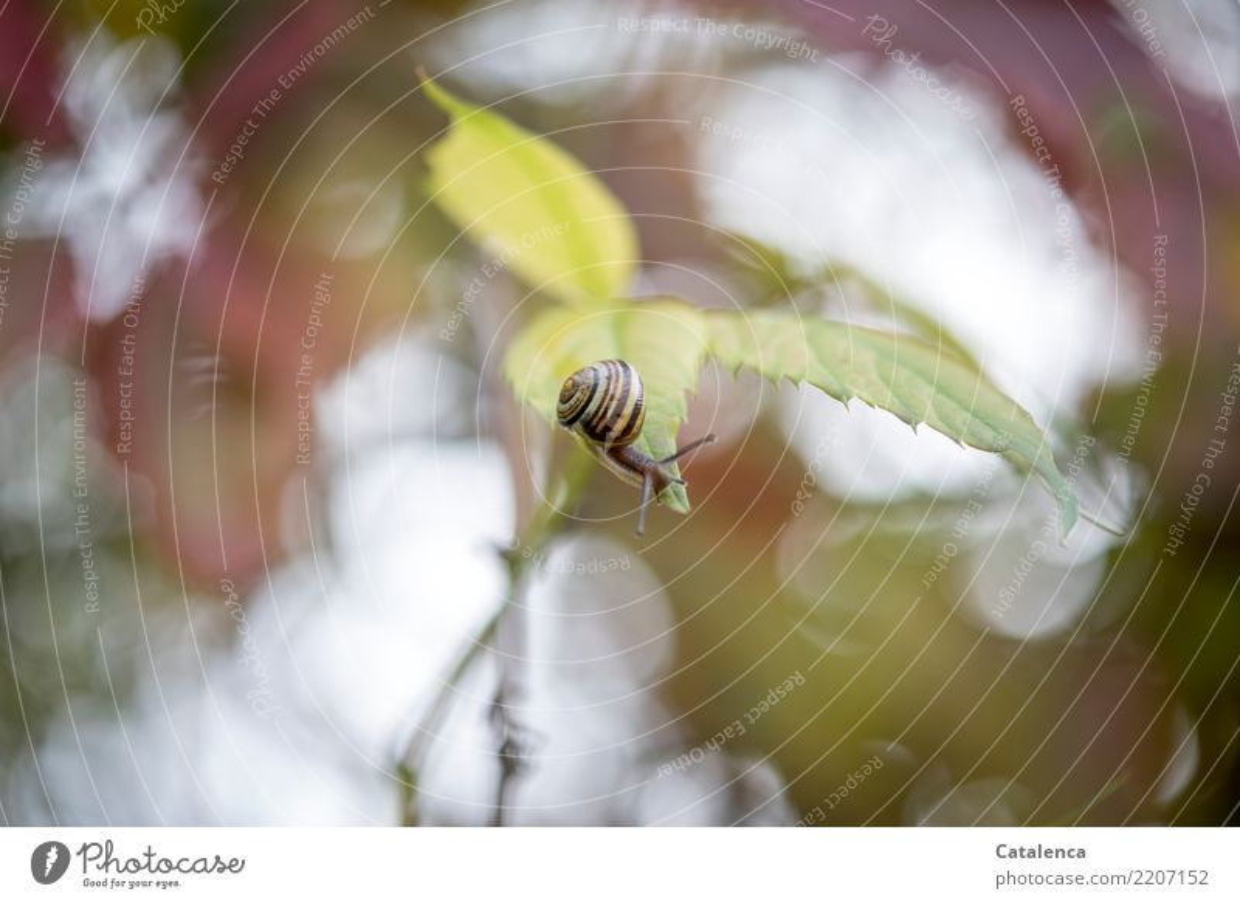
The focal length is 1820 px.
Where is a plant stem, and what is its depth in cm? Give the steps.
Location: (504, 648)
Opposite edges: (411, 824), (575, 453)
Apparent span = √((575 − 411)² + (824 − 453)²) = 406 px
Physical span ≈ 8.2 cm
Depth = focal length × physical span / apparent span = 1820 × 8.2 / 406 = 36.8 cm
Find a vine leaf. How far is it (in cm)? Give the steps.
Location: (892, 383)
Opposite edges: (706, 312), (1074, 494)
Apparent span = √((1074 − 706)² + (494 − 312)²) = 411 px
Physical span ≈ 7.5 cm
Depth = focal length × physical span / apparent span = 1820 × 7.5 / 411 = 33.2 cm
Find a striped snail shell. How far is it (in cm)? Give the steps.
Location: (603, 403)
Opposite edges: (560, 395), (645, 411)
Apparent span = √((645 − 560)² + (411 − 395)²) = 86 px
Physical span ≈ 1.5 cm
Depth = focal length × physical span / apparent span = 1820 × 1.5 / 86 = 31.7 cm
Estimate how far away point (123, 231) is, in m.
0.374
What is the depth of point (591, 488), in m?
0.355
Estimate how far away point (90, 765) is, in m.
0.369
